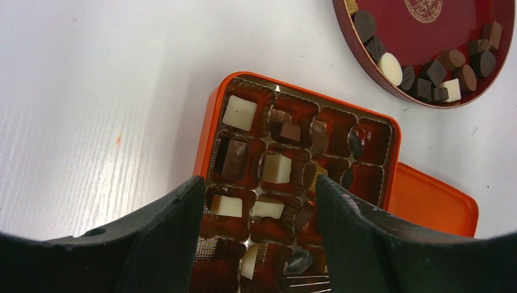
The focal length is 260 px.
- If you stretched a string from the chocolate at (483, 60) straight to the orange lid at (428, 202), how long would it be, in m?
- about 0.210 m
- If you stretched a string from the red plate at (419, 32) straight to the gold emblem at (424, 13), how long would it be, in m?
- about 0.028 m
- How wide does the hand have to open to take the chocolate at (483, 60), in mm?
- about 34 mm
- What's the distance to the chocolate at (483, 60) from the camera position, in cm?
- about 35.8 cm
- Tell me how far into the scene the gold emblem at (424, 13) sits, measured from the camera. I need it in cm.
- about 34.1 cm
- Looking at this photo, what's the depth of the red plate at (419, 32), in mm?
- about 337 mm
